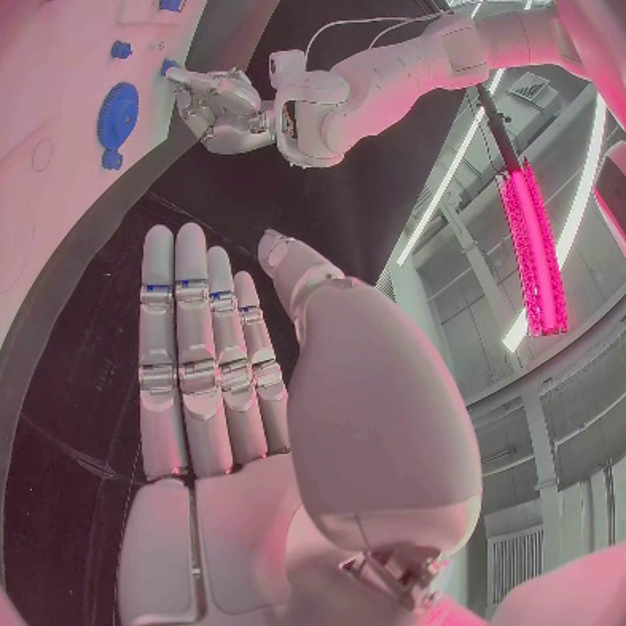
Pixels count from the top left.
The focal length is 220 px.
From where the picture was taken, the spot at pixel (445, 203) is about 2.29 m away.
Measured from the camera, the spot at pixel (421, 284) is 2.90 m away.
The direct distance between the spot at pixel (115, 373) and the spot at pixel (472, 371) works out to 3.08 m.
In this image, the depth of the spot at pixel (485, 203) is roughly 2.25 m.
